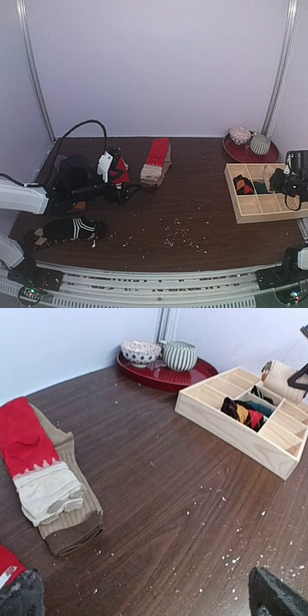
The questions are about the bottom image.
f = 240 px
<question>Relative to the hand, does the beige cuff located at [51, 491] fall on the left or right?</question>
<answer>left</answer>
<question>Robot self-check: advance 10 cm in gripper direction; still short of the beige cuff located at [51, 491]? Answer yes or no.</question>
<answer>yes</answer>
